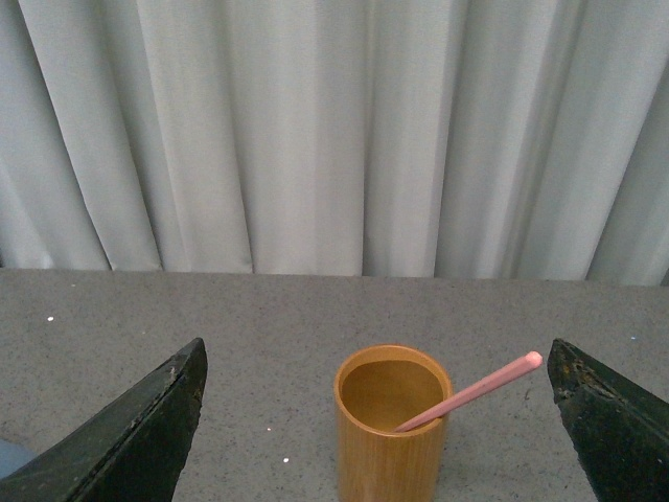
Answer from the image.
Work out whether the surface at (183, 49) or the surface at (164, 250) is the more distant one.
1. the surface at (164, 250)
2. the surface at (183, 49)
1
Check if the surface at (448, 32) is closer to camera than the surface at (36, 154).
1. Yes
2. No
1
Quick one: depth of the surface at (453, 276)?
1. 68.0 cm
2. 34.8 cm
1
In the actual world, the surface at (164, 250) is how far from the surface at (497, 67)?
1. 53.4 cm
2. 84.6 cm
1
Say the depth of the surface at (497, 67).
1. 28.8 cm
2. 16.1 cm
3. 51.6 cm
3
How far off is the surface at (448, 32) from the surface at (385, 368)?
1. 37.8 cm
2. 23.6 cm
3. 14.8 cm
1
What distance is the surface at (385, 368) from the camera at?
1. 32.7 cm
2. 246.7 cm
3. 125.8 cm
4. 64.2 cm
1
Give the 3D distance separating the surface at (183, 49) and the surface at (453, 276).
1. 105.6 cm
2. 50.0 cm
2
